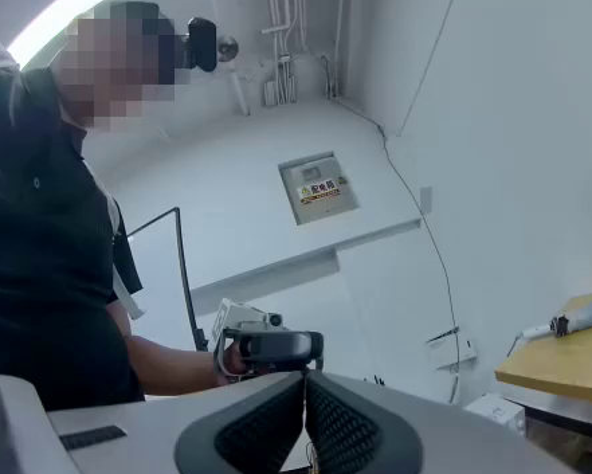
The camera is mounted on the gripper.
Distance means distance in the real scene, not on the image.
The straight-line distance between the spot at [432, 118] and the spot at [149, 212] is 2.18 m.
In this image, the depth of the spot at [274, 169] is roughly 1.56 m.
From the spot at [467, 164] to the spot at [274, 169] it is 1.27 m.
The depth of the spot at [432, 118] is 1.04 m.
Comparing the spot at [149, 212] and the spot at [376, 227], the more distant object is the spot at [149, 212].
